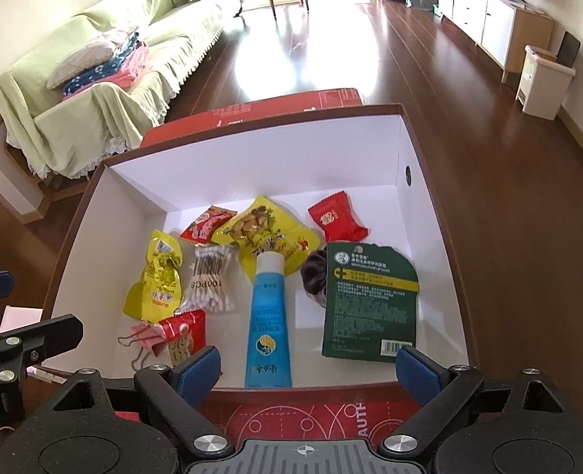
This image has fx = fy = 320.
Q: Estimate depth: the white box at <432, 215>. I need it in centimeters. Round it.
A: 22
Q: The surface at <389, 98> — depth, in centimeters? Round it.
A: 163
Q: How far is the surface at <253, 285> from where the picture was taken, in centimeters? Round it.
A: 33
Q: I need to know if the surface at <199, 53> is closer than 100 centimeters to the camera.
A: No
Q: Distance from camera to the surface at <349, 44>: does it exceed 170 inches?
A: No
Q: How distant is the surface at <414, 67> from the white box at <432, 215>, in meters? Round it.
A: 2.08
